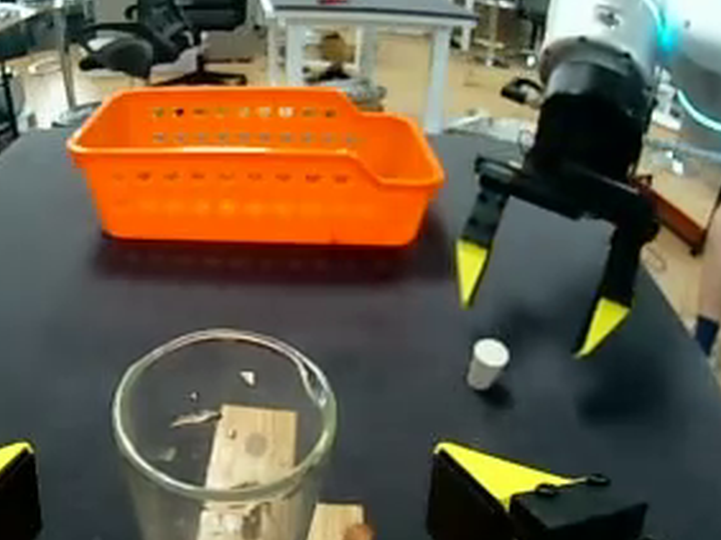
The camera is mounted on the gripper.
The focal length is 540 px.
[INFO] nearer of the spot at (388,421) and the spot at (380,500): spot at (380,500)
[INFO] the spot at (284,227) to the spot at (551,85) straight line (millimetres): 233
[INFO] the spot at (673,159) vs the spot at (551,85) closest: spot at (551,85)
